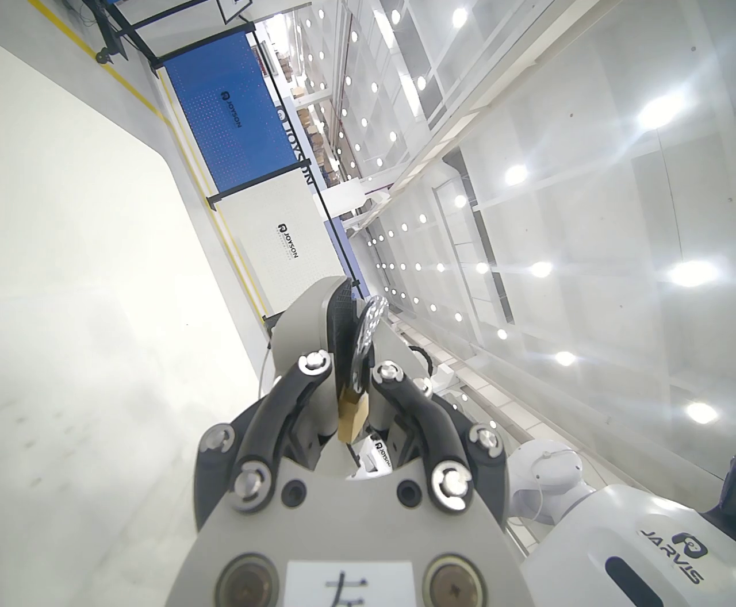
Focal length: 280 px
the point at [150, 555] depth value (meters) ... 0.219
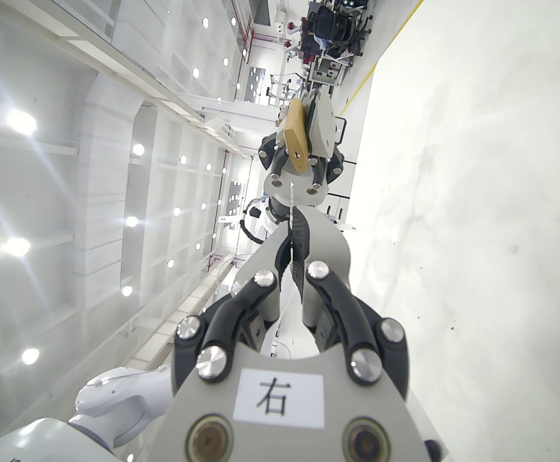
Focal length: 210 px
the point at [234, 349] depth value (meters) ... 0.062
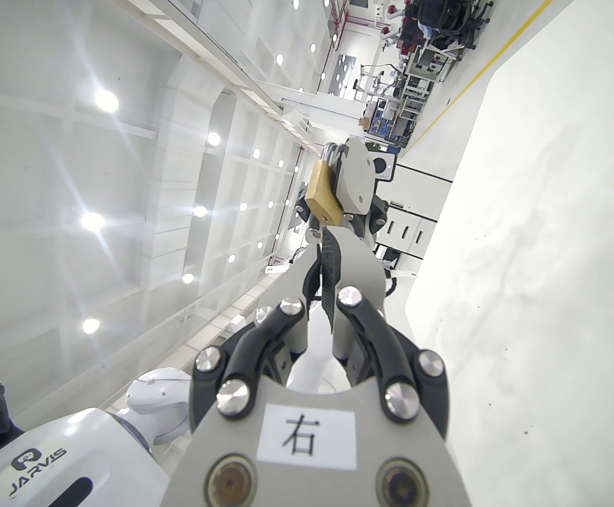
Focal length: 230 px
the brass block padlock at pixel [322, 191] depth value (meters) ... 0.191
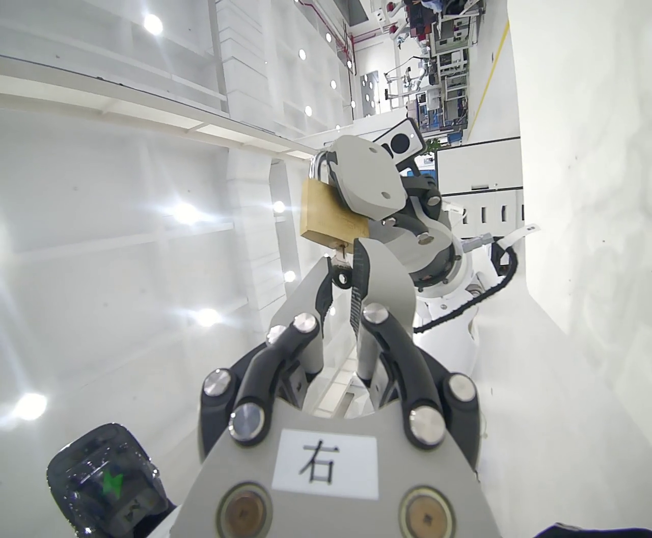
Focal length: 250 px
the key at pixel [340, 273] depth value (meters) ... 0.148
